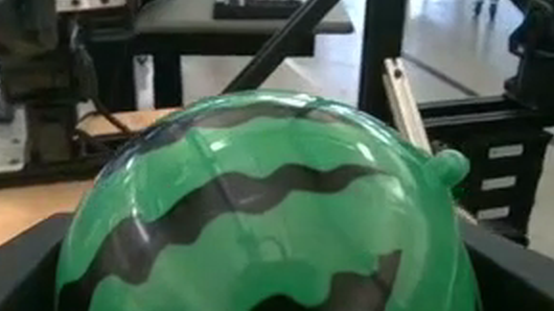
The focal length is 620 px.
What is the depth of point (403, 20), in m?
0.671
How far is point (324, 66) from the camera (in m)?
0.998
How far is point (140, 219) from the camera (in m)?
0.077
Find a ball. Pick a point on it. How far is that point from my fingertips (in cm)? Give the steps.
Where the fingertips would meet: at (263, 249), depth ≈ 11.0 cm
Ball: at (267, 290), depth ≈ 6.7 cm
Ahead = object depth - fingertip depth = 6.7 - 11.0 = -4.3 cm
Right of the fingertips ≈ -0.3 cm
Down from the fingertips ≈ -0.3 cm
Straight-line distance = sqrt(ahead^2 + right^2 + down^2) = sqrt((-4.3)^2 + (-0.3)^2 + (-0.3)^2) = 4.3 cm
